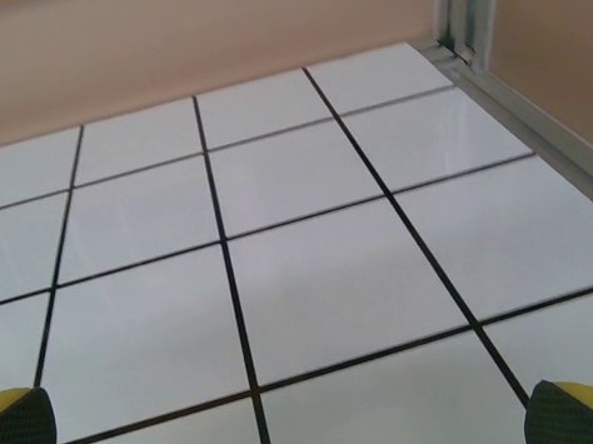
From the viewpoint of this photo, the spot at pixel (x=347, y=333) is 227 mm away.
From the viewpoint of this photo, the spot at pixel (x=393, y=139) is 342 mm away.
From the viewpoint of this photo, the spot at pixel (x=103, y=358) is 236 mm away.
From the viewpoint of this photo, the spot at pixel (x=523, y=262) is 245 mm away.
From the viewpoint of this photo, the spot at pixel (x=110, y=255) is 292 mm away.
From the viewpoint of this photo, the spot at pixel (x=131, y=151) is 380 mm away.
